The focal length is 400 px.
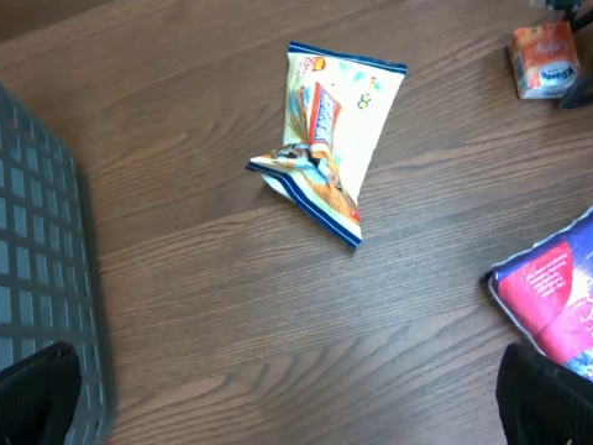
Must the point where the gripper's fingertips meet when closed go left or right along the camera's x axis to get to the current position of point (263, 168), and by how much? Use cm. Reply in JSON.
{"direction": "left", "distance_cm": 2.7}

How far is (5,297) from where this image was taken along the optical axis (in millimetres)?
274

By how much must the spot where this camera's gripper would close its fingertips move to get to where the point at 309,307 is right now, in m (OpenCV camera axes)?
(0.017, 0.051, 0.310)

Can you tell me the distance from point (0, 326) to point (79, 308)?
0.352ft

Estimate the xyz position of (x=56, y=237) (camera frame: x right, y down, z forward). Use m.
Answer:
(-0.222, 0.014, 0.360)

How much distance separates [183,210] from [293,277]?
150mm

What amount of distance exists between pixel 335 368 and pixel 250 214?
0.183 metres

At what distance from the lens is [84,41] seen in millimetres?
557

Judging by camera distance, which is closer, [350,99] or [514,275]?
[514,275]

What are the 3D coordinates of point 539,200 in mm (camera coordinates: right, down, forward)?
(241, -21, 405)

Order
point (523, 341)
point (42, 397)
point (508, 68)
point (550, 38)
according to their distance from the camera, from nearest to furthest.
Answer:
1. point (42, 397)
2. point (523, 341)
3. point (550, 38)
4. point (508, 68)

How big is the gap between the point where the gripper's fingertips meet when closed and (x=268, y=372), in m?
0.318

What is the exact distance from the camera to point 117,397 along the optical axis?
0.403m

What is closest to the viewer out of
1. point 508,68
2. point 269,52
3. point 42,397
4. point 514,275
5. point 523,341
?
point 42,397

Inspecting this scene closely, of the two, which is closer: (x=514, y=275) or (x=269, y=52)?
(x=514, y=275)

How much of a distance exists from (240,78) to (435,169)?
260 millimetres

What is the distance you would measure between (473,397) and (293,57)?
0.398 m

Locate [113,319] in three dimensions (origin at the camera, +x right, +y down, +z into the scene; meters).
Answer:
(-0.200, 0.106, 0.429)

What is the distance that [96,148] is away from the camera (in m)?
0.499

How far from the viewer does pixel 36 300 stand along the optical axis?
0.306 metres

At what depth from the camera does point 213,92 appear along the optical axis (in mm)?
499

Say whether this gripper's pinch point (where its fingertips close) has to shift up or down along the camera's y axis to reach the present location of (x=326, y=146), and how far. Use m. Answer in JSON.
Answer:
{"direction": "up", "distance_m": 0.106}

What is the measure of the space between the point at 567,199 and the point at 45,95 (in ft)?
2.121

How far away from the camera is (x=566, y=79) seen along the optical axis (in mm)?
410

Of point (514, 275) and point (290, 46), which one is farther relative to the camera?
point (290, 46)

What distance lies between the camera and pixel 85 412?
0.329 m

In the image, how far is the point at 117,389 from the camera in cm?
40.6
